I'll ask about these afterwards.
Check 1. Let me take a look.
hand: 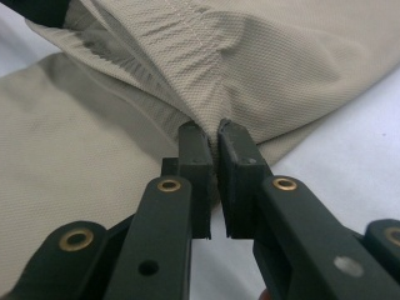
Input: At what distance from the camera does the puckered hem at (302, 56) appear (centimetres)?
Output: 13 cm
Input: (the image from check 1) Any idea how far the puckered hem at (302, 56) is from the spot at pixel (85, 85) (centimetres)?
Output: 12 cm
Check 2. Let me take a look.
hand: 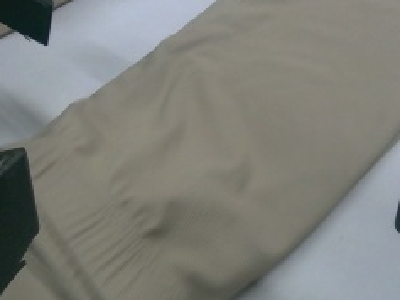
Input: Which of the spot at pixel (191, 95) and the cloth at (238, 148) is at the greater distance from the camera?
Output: The spot at pixel (191, 95)
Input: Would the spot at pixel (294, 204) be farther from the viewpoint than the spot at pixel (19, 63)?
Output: No
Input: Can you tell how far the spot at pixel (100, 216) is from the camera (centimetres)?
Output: 18 cm
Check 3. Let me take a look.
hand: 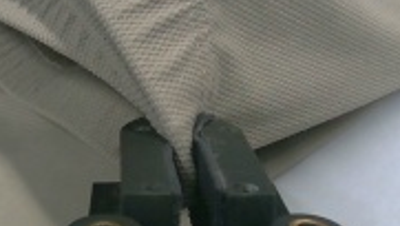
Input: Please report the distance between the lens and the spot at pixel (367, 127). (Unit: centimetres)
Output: 16 cm
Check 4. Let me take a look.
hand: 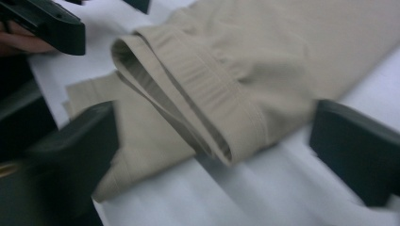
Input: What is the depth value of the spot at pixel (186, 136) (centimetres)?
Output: 13 cm
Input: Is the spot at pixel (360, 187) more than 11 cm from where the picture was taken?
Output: No
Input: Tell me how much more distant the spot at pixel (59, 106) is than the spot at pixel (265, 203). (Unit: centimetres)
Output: 7 cm
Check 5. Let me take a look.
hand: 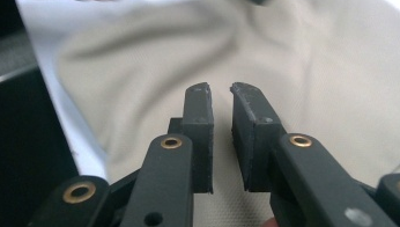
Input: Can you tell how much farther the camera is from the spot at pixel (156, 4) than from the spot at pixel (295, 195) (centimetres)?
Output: 17 cm
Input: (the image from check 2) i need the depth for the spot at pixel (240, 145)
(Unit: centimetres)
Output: 21 cm
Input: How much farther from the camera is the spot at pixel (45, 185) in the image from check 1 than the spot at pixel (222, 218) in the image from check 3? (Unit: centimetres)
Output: 5 cm
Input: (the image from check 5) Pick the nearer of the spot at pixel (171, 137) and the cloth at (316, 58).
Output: The spot at pixel (171, 137)
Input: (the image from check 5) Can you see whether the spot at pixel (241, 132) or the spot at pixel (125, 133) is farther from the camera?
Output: The spot at pixel (125, 133)
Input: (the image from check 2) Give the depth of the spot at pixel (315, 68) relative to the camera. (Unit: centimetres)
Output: 25 cm
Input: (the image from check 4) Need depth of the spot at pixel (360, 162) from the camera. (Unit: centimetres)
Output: 6 cm
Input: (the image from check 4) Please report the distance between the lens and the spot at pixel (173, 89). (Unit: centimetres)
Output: 11 cm
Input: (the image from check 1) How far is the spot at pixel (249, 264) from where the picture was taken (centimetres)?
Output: 10 cm
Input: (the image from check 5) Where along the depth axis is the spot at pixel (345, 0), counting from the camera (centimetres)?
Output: 19 cm
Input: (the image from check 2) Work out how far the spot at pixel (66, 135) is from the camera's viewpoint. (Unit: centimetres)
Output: 23 cm
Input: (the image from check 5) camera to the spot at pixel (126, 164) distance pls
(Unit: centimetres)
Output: 13 cm
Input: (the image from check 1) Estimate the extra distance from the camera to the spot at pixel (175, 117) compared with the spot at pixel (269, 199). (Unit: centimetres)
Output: 6 cm
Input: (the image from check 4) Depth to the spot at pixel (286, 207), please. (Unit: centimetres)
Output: 10 cm
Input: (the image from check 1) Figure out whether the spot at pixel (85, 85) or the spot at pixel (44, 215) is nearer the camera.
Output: The spot at pixel (44, 215)
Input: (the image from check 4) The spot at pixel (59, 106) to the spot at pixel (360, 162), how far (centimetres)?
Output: 21 cm
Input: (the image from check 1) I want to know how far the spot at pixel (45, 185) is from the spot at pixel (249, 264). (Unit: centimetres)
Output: 10 cm
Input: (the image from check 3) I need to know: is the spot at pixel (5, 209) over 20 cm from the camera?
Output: No
